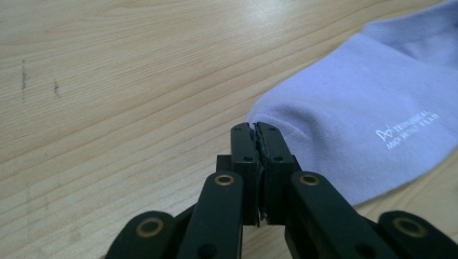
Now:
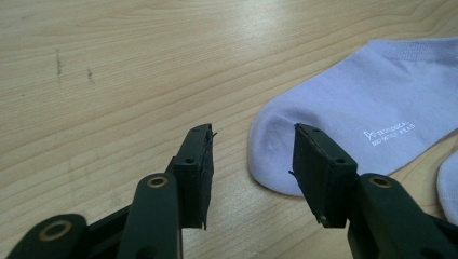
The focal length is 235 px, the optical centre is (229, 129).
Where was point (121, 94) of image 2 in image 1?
[88, 109]
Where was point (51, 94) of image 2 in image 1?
[13, 112]
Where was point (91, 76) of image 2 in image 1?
[57, 89]
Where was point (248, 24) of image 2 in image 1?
[233, 19]
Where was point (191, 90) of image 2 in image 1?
[165, 101]
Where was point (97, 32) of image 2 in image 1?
[67, 39]
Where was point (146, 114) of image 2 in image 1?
[114, 132]
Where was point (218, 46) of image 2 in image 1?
[197, 48]
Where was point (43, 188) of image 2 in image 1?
out of view
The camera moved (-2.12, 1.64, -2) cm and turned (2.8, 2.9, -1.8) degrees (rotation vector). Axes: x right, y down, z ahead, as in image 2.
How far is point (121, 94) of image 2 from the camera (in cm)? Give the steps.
Match in image 1: (88, 109)
Lens distortion: small
With the camera's turn undone = (88, 109) rotated by (-2.8, -2.9, 1.8) degrees = (72, 115)
Disparity in x = 72 - 121 = -49 px
Pixels from centre = 72 - 229 = -157 px
Depth = (focal length * move right - pixels from centre * move ahead) / disparity = (235 * (-2.12) - (-157) * (-2)) / (-49) = (-498.2 - 314) / (-49) = -812.2 / (-49) = 16.6 cm
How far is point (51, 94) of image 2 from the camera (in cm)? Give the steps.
Match in image 1: (13, 112)
Lens distortion: small
With the camera's turn undone = (13, 112) rotated by (-2.8, -2.9, 1.8) degrees = (-9, 116)
Disparity in x = -9 - 51 = -60 px
Pixels from centre = -9 - 229 = -238 px
Depth = (focal length * move right - pixels from centre * move ahead) / disparity = (235 * (-2.12) - (-238) * (-2)) / (-60) = (-498.2 - 476) / (-60) = -974.2 / (-60) = 16.2 cm
